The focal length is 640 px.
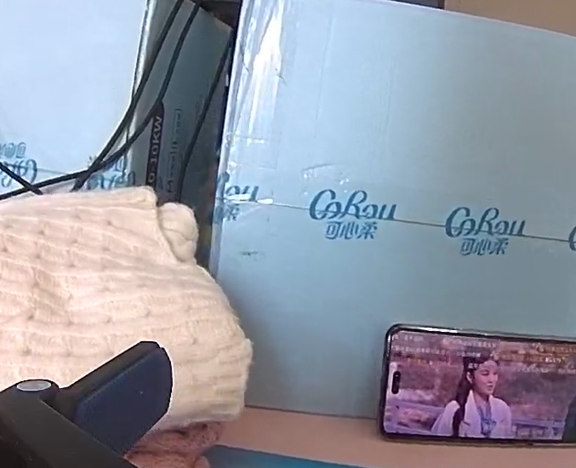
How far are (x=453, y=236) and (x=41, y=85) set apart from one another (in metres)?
0.304

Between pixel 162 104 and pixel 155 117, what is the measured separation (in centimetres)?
1.4

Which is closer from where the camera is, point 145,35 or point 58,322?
point 58,322

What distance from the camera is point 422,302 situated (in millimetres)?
403

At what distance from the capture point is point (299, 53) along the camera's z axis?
1.264 ft

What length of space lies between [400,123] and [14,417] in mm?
336

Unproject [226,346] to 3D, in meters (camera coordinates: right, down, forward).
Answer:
(-0.028, 0.050, 0.277)

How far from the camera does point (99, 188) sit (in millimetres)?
419

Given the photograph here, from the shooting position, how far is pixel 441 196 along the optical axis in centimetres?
39.5

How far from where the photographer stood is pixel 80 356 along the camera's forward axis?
26.4 cm

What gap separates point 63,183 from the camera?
42.2cm

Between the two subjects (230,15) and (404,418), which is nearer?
(404,418)

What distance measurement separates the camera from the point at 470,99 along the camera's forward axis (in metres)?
0.387

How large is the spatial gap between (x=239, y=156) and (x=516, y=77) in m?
0.186

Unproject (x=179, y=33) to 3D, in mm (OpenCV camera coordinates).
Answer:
(-80, -140, 432)

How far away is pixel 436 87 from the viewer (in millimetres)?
386
